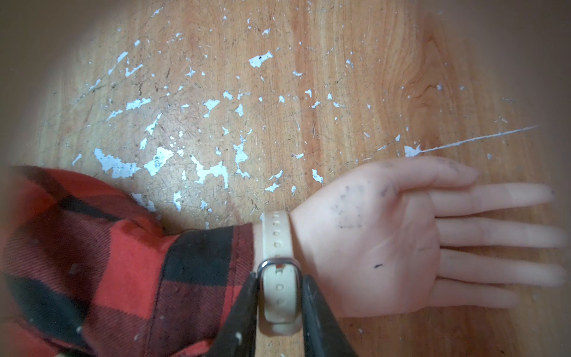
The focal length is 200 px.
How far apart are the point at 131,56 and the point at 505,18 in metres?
0.326

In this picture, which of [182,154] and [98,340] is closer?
[98,340]

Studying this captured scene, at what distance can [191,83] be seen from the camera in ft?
0.542

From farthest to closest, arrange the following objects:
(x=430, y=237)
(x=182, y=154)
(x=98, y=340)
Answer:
1. (x=182, y=154)
2. (x=430, y=237)
3. (x=98, y=340)

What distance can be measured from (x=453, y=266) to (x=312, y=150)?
11.6 centimetres

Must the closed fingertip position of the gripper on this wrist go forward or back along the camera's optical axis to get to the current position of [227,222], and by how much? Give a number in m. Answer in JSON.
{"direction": "forward", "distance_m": 0.055}

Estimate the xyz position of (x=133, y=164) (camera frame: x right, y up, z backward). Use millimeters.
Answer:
(-114, 7, -156)

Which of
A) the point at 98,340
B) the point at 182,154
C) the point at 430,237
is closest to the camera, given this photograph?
the point at 98,340

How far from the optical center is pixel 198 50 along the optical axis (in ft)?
0.556

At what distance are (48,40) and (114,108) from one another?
0.282ft

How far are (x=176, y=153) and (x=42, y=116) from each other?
114mm

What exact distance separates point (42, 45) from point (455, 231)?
343 mm

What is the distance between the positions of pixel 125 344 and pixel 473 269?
7.84 inches

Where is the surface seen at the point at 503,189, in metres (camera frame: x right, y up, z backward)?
(0.140, -0.009, -0.124)

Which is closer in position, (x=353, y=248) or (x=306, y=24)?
(x=353, y=248)

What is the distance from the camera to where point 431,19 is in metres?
0.175

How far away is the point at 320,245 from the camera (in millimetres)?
103

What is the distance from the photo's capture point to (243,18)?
6.84 inches

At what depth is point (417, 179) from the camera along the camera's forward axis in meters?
0.109

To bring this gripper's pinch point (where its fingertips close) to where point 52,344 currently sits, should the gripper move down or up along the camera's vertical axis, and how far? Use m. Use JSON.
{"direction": "down", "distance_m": 0.019}

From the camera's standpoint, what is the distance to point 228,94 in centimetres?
16.4

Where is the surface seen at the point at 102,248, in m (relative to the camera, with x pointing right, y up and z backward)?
(-0.083, -0.033, -0.094)

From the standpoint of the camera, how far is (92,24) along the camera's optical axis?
172 mm

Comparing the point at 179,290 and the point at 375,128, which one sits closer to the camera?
the point at 179,290

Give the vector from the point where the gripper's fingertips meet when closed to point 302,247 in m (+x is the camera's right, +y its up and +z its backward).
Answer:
(0.011, 0.016, -0.008)

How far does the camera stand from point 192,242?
103mm

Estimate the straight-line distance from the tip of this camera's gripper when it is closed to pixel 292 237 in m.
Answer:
0.023
